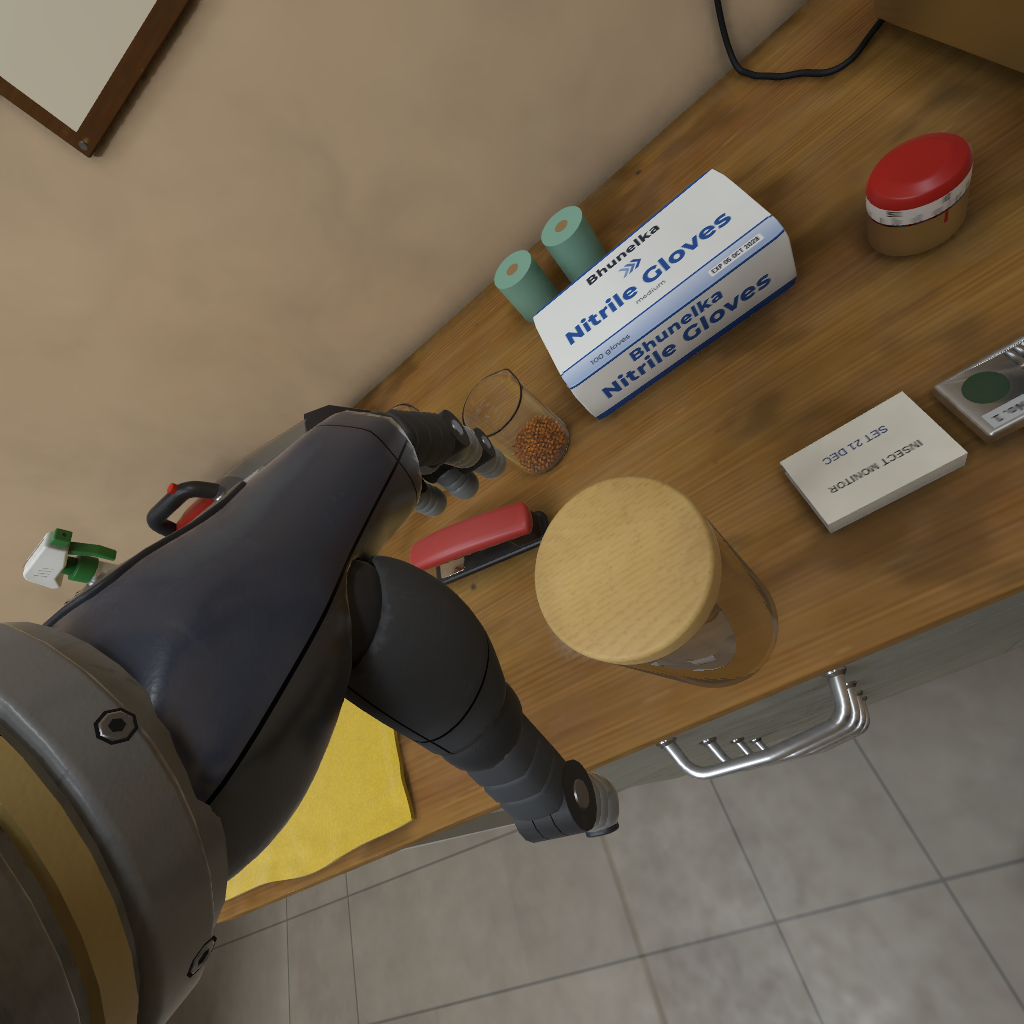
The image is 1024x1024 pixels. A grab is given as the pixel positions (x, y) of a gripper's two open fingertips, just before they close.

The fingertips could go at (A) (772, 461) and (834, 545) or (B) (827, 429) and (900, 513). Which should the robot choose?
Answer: B

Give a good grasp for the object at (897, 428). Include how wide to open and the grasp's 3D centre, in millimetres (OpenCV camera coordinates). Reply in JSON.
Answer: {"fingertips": [[831, 426], [907, 511]], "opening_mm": 83, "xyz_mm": [258, -33, 372]}

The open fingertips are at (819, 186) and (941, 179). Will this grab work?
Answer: No

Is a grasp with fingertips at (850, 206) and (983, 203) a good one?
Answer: Yes

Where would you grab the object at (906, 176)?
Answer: [[850, 215], [990, 177]]

